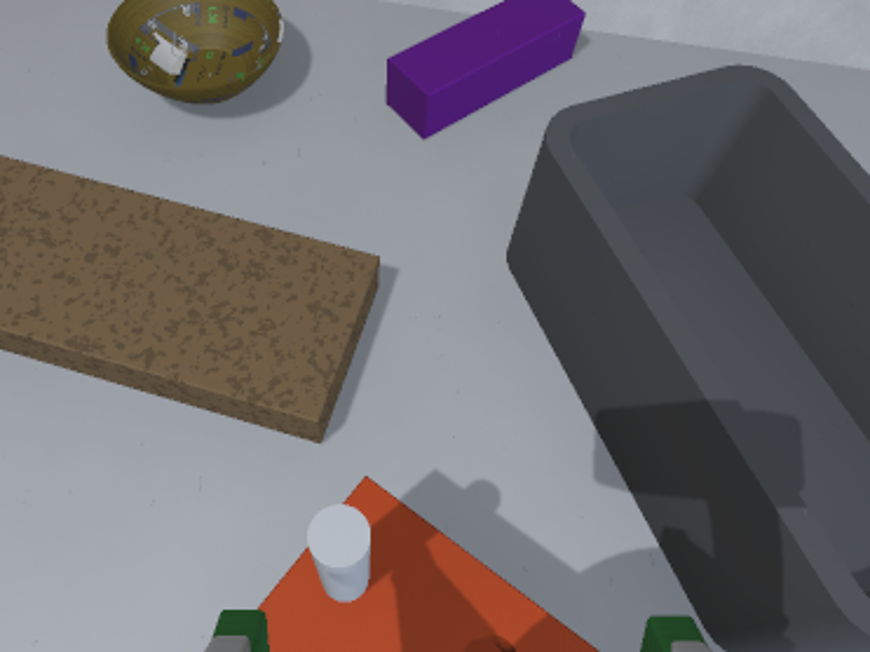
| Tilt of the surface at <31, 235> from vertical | 90 deg |
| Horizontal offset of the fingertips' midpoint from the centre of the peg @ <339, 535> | 3 centimeters |
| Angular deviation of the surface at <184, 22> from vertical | 43 deg |
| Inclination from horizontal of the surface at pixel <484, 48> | 1 deg |
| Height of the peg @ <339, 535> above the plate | 5 centimeters |
